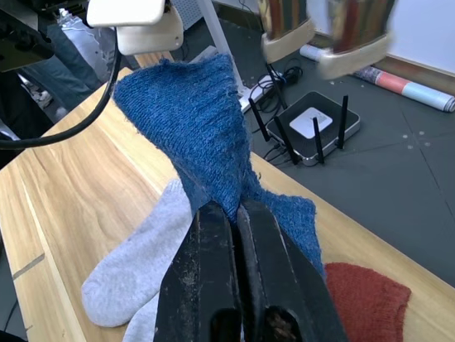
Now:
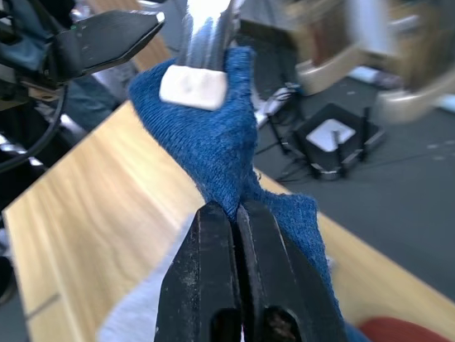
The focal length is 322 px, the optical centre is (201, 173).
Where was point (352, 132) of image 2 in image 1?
[330, 120]
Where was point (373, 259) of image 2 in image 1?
[333, 216]
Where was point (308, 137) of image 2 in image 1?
[290, 125]
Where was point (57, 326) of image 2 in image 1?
[43, 283]
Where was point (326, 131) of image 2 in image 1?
[307, 119]
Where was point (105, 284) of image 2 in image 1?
[89, 244]
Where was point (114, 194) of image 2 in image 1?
[99, 163]
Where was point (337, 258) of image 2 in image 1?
hidden
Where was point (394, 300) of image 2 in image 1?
[348, 248]
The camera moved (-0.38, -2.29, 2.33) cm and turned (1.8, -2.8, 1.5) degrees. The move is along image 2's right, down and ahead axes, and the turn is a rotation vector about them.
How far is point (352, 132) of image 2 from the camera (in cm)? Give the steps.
In image 1: (330, 120)
Lens distortion: small
Corrected for the turn = (330, 120) rotated by (-1.8, 2.8, -1.5) degrees = (347, 126)
Parallax in y = 126 − 132 = -6 px, too small to triangulate
Estimated depth ≈ 99.1 cm
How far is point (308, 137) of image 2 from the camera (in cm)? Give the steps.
In image 1: (290, 125)
Lens distortion: small
Corrected for the turn = (290, 125) rotated by (-1.8, 2.8, -1.5) degrees = (306, 132)
Parallax in y = 132 − 137 = -5 px, too small to triangulate
Estimated depth ≈ 105.4 cm
